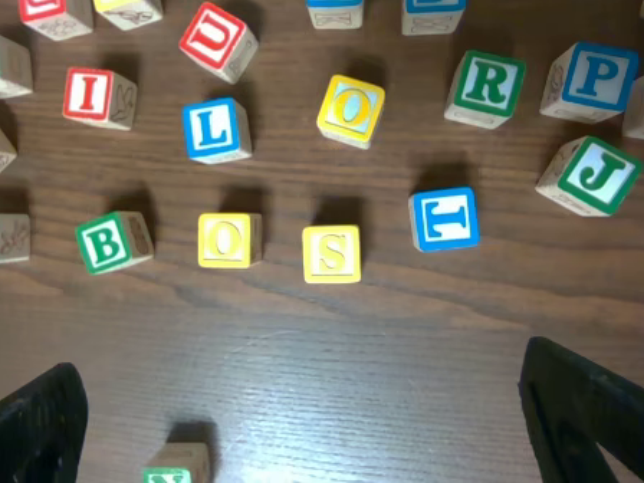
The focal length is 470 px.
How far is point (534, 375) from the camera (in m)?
0.092
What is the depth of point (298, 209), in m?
0.282
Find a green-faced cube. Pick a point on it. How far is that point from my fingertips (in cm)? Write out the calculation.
Where the fingertips would meet: at (287, 393), depth ≈ 9.5 cm
Green-faced cube: at (486, 86), depth ≈ 23.5 cm
Ahead = object depth − fingertip depth = 23.5 − 9.5 = 14.0 cm
Right of the fingertips ≈ 10.0 cm
Down from the fingertips ≈ -10.3 cm
Total distance = √(ahead² + right² + down²) = √(14.0² + 10.0² + (-10.3)²) = 20.1 cm
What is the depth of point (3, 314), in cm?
31.7
